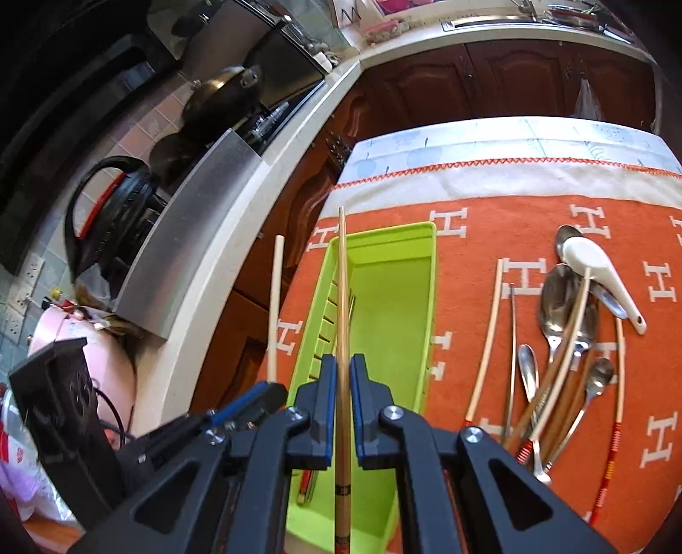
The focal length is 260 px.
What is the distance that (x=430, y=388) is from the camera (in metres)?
0.203

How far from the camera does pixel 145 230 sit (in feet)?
1.222

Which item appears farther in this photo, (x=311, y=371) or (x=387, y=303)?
(x=387, y=303)

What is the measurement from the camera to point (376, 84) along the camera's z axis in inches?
26.24

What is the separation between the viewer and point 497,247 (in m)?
0.225

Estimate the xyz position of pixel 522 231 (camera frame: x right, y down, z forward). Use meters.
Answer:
(0.185, -0.064, 0.216)

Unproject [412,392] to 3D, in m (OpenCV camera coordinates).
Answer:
(0.060, 0.085, 0.208)

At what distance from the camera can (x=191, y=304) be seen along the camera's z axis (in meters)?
0.295

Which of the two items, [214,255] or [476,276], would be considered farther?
[214,255]

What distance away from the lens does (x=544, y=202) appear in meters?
0.211

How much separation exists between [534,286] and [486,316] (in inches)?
2.22

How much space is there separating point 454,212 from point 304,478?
32.6cm

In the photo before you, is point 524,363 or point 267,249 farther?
point 267,249

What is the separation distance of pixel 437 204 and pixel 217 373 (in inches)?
14.53

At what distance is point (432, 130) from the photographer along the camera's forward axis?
0.373 m

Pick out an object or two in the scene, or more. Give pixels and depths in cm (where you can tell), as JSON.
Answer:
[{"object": "stove", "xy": [268, 126], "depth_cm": 53.9}, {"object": "brown wooden chopstick", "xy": [342, 290], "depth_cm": 15.1}, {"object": "white ceramic spoon", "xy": [597, 269]}, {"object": "lime green tray", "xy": [429, 298]}]

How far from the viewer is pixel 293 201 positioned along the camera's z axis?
44.2cm

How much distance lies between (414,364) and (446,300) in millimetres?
67
